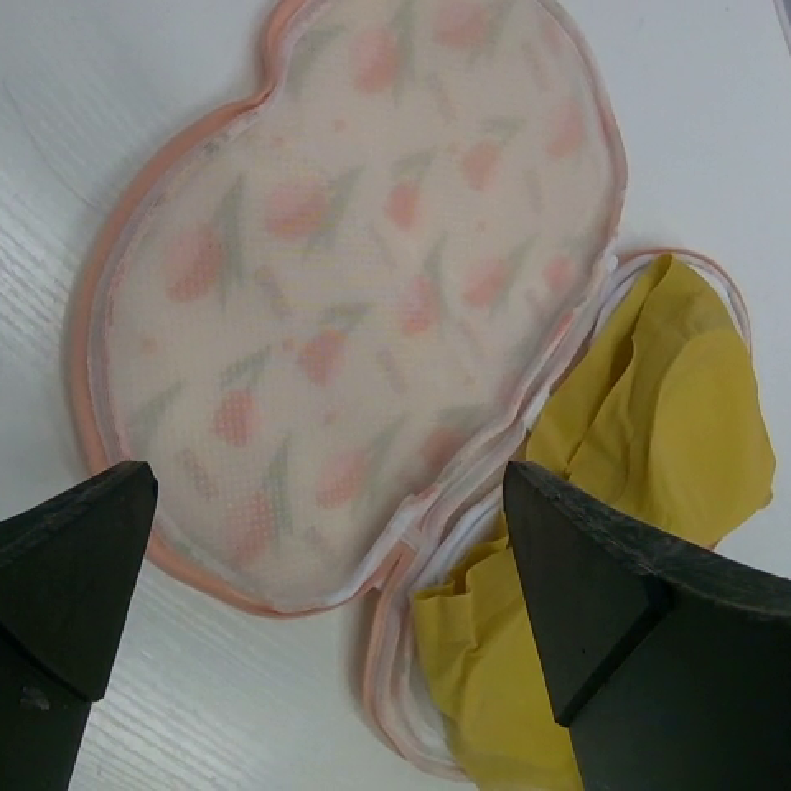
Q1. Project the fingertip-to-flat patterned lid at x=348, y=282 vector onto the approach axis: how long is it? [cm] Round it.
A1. 13 centimetres

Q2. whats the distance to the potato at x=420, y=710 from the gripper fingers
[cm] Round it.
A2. No potato in view, so I can't say.

